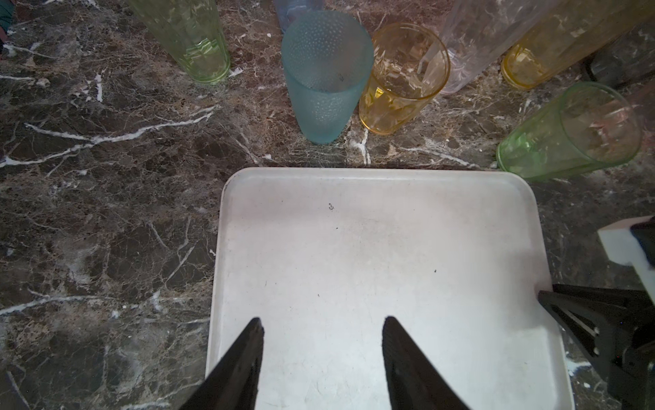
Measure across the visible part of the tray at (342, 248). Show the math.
Actual span: about 37.6 cm
Edges: (213, 287), (537, 291)
Span in pixels = sqrt((537 - 213)^2 + (291 - 287)^2) = 324 px
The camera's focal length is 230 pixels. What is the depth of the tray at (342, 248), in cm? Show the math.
Distance = focal length * actual span / span in pixels = 230 * 37.6 / 324 = 26.7 cm
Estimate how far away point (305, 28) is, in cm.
20.0
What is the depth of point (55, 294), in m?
0.252
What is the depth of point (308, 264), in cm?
26.7
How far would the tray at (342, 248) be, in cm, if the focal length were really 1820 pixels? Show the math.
Distance = focal length * actual span / span in pixels = 1820 * 37.6 / 324 = 211.2 cm
